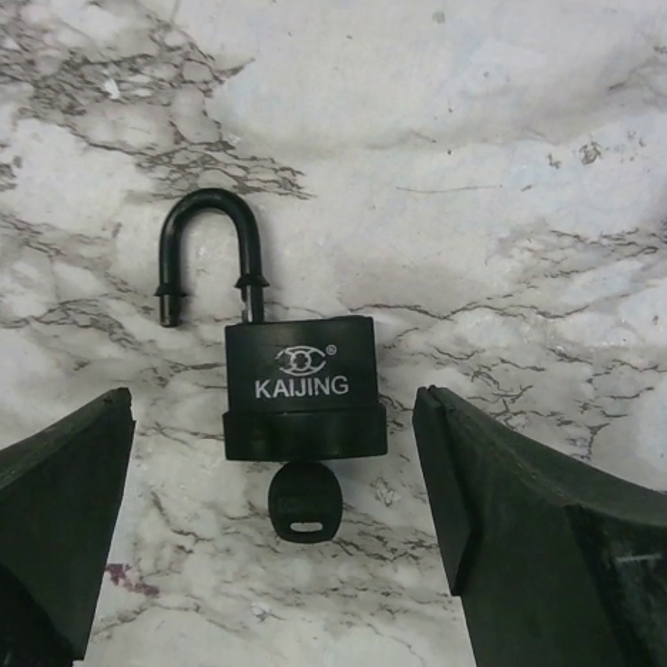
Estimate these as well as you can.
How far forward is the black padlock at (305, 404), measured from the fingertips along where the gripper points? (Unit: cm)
2.1 centimeters more.
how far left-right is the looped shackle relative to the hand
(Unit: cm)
2.1 centimeters left or so.
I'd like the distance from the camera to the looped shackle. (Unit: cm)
It's about 21.0 centimeters away.
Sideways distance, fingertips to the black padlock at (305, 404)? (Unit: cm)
Just about 0.8 centimeters right.
